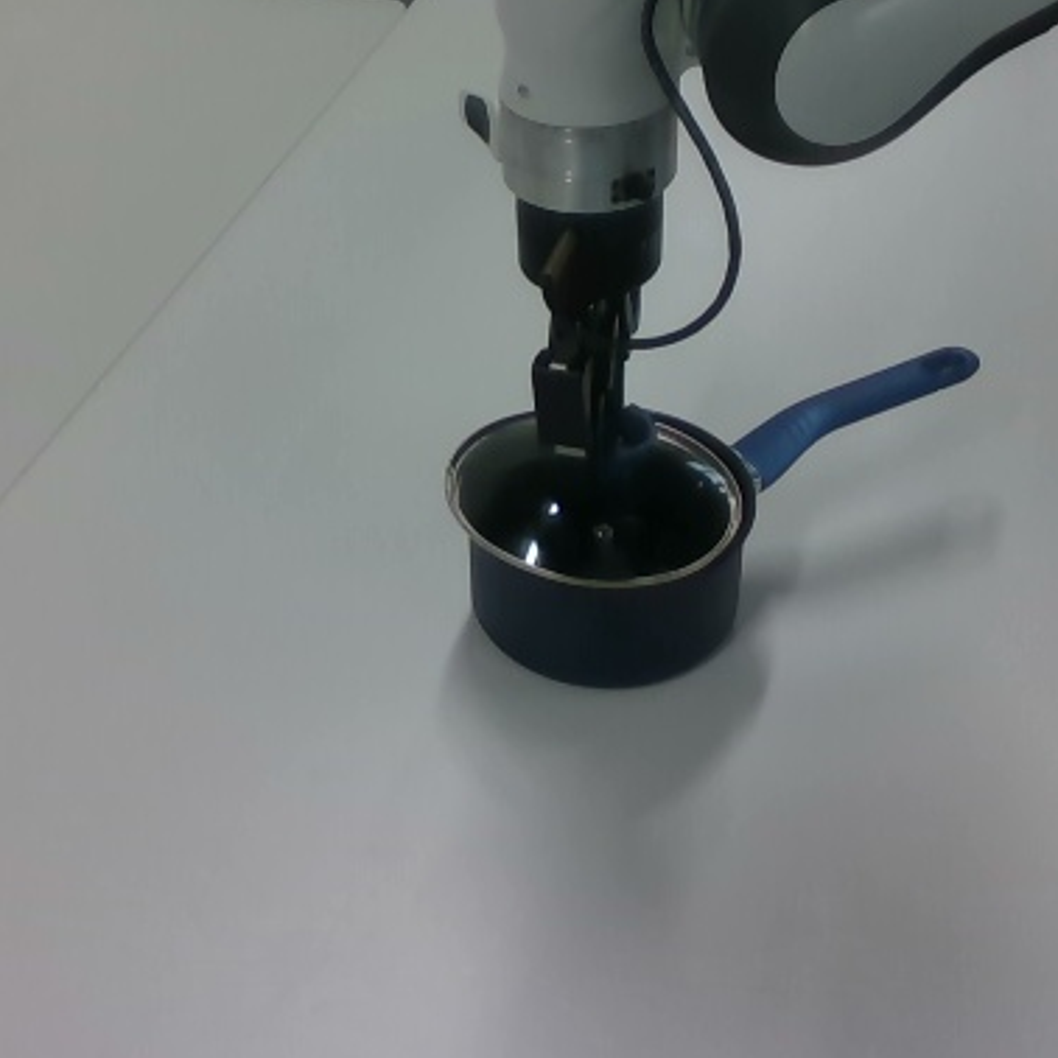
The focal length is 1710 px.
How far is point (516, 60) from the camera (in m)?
0.80
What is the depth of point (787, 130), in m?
0.70
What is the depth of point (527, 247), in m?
0.86
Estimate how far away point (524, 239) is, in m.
0.86
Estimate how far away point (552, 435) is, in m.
0.89
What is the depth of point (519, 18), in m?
0.77
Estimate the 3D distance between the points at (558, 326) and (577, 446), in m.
0.06
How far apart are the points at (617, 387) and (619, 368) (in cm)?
1.4
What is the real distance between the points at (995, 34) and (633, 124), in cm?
16.5
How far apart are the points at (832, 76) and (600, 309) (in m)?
0.22
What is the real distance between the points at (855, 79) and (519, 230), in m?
0.22
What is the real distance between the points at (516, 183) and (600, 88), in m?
0.07
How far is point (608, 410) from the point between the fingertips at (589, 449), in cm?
3.2
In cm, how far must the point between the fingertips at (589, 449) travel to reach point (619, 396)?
3.7
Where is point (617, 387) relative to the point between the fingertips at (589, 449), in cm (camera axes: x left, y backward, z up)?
-1.7, -0.8, 3.5
